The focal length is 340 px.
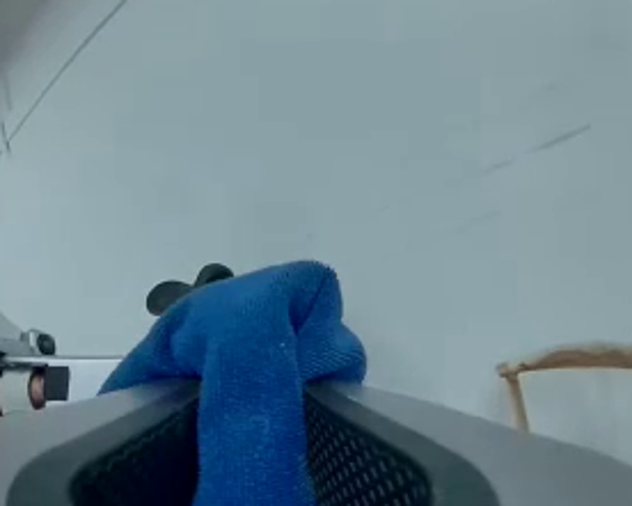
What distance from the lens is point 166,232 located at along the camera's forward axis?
1117 millimetres

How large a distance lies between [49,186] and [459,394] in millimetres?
1814

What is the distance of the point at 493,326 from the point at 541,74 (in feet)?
1.980

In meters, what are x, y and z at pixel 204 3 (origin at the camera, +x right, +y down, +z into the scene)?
(-0.328, -0.780, 0.879)

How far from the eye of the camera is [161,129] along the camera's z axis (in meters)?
1.032

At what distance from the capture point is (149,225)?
3.719 feet

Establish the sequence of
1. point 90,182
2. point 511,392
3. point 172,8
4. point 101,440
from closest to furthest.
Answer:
1. point 101,440
2. point 511,392
3. point 172,8
4. point 90,182

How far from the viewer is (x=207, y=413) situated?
0.302ft

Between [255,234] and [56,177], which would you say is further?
[56,177]

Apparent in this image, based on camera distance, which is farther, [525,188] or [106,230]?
[106,230]

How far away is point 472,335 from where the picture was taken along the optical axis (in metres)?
0.861

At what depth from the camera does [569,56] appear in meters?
0.640

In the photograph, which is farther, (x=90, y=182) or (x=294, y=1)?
(x=90, y=182)

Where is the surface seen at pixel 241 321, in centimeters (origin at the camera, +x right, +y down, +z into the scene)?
(-2.0, 1.9, 9.5)

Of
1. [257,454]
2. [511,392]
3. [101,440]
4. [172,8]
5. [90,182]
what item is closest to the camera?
[101,440]

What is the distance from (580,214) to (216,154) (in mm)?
974

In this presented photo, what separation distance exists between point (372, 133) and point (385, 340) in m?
0.542

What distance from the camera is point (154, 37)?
962mm

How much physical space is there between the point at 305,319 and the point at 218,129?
987 mm

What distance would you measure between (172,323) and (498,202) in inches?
32.79

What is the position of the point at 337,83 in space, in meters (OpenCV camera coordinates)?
(0.064, -0.431, 0.828)

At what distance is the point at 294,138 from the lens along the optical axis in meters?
0.898

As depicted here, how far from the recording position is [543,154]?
2.346 ft
